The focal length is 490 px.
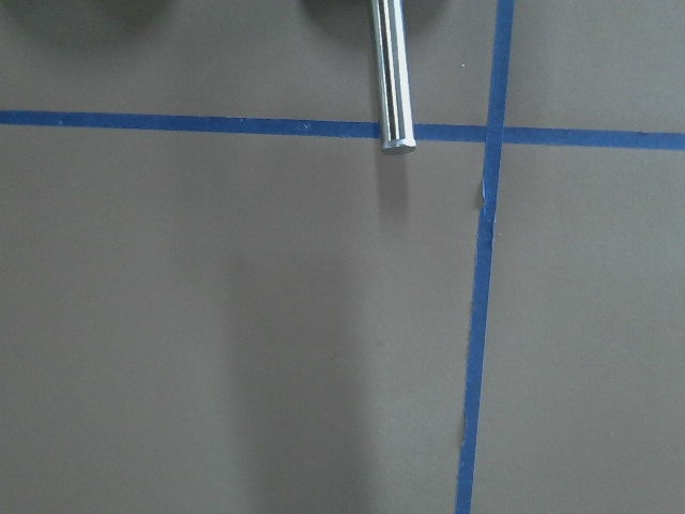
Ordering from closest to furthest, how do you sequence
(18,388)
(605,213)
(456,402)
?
1. (605,213)
2. (456,402)
3. (18,388)

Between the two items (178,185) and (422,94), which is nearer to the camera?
(422,94)

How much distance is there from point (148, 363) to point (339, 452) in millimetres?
146

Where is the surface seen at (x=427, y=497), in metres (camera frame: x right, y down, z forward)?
(0.056, 0.163, 0.334)

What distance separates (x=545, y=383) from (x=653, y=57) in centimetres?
21.0

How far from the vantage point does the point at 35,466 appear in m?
0.36

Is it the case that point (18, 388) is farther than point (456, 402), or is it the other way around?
point (18, 388)

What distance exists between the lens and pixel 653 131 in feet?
0.98

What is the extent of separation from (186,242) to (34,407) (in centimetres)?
16.9

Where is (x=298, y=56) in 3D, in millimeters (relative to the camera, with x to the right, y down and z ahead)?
(-29, -127, 316)

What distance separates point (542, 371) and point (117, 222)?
300 millimetres

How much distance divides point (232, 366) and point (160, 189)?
0.428ft

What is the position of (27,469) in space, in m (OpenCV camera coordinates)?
(-0.234, 0.158, 0.363)

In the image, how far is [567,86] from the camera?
0.987ft

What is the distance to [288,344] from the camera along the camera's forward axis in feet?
1.10

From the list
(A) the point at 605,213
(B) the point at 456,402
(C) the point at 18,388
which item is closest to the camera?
(A) the point at 605,213

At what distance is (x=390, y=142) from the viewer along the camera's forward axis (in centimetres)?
25.9

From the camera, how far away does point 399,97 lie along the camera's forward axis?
26.0cm

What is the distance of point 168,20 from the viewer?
32.3 cm

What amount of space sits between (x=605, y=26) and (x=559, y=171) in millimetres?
89

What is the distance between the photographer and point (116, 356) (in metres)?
0.35

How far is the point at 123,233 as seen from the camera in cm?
33.9

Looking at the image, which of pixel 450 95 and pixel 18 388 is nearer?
pixel 450 95
